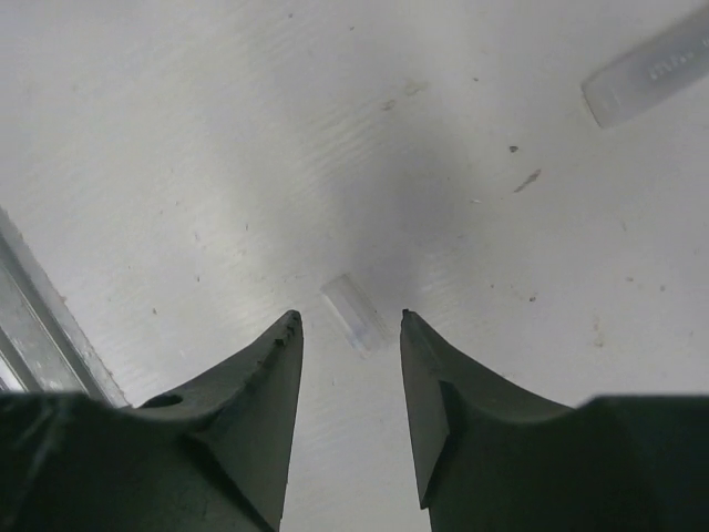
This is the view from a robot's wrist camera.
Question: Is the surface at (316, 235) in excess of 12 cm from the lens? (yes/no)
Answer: Yes

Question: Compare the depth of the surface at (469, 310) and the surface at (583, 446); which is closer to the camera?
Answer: The surface at (583, 446)

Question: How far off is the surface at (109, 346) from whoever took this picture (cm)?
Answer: 22 cm

